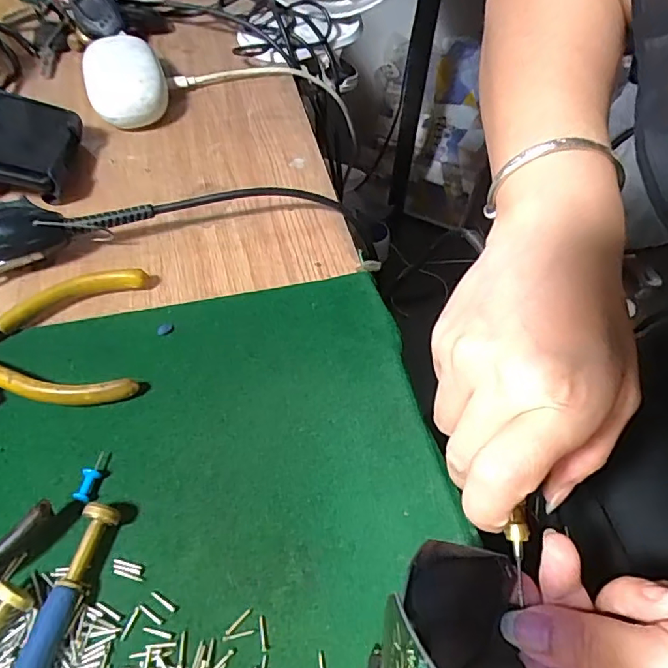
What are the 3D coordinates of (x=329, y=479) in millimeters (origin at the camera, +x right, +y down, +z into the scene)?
(-2, 66, 238)

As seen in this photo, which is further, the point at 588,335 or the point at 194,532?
the point at 194,532

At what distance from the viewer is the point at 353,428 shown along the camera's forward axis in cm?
25.2

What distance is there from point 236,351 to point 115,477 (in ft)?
0.271

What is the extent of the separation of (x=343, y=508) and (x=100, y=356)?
147 mm

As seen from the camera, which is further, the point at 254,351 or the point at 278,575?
the point at 254,351

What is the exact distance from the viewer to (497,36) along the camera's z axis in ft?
0.858

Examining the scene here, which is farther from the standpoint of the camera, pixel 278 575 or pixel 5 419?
pixel 5 419

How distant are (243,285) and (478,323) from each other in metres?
0.154

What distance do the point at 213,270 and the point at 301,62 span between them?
0.242 m

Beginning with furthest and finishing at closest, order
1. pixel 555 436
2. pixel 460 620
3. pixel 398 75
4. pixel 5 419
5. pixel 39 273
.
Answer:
pixel 398 75, pixel 39 273, pixel 5 419, pixel 460 620, pixel 555 436

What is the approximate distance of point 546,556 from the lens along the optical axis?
0.203m

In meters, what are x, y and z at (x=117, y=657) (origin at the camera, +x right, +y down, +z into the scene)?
(-0.081, 0.122, 0.197)

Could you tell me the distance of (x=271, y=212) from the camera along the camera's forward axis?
339 mm

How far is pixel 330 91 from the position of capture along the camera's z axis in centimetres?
45.5

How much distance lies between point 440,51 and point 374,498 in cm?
122.1

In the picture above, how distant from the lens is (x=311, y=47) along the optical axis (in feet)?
1.453

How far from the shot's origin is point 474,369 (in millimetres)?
193

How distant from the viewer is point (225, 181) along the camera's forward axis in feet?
1.167

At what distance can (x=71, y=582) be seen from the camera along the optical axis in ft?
0.662

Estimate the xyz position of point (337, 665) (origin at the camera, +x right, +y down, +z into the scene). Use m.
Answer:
(0.001, 0.125, 0.198)

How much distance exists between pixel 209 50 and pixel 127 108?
0.402 ft

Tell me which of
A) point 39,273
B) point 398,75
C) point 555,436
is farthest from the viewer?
point 398,75
